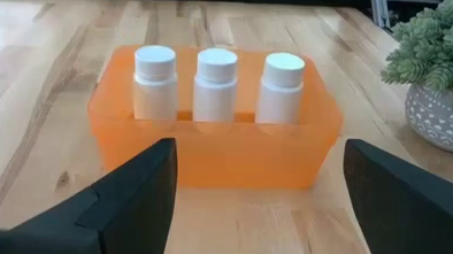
Input: Identify whether the orange basket near (201, 153) is left or right of the gripper in the image.
Output: left
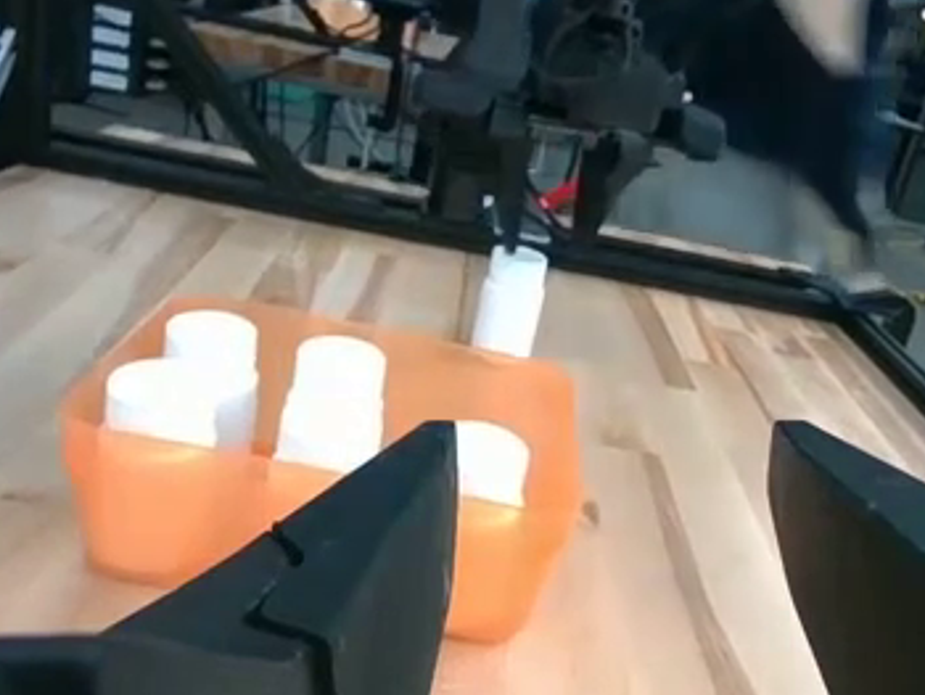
Input: Identify whether the basket near (188, 508) is left or right of the gripper in the image.
Output: left
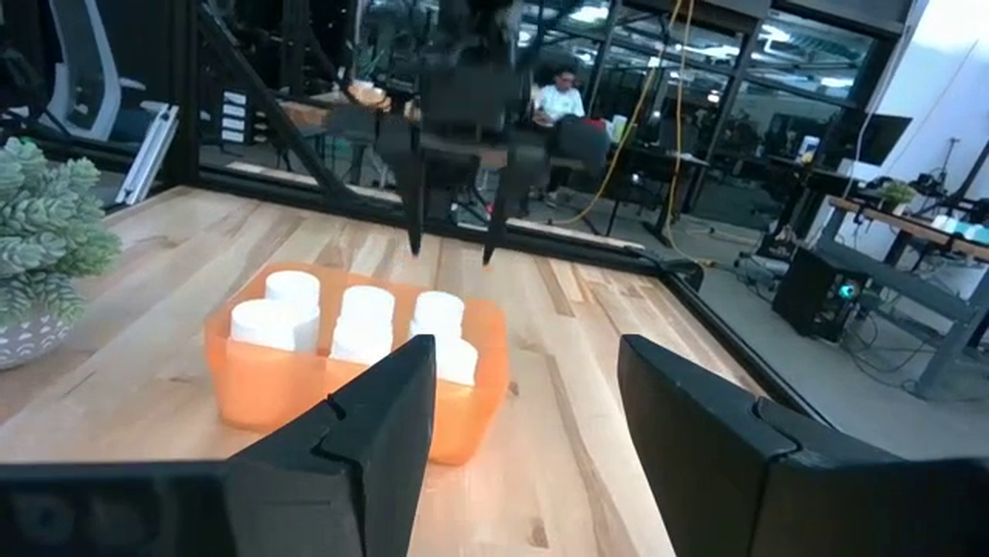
Input: Identify whether the basket near (265, 393) is left or right of the gripper in the image.
Output: left
